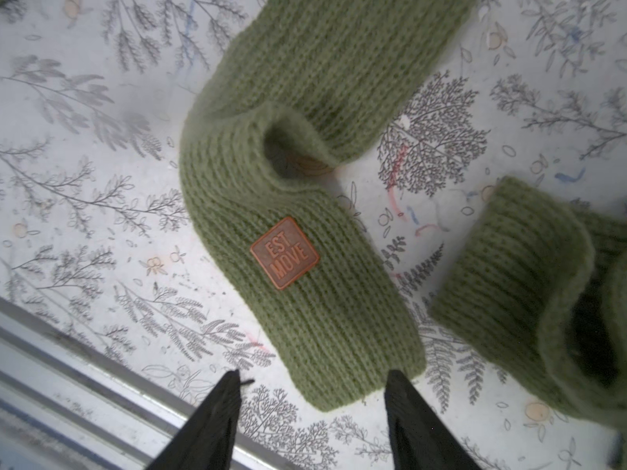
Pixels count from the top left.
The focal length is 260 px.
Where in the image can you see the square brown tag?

x=285, y=253

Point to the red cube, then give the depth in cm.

There isn't a red cube in this view.

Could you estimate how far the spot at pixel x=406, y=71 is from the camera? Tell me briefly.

About 13.7 cm from the camera.

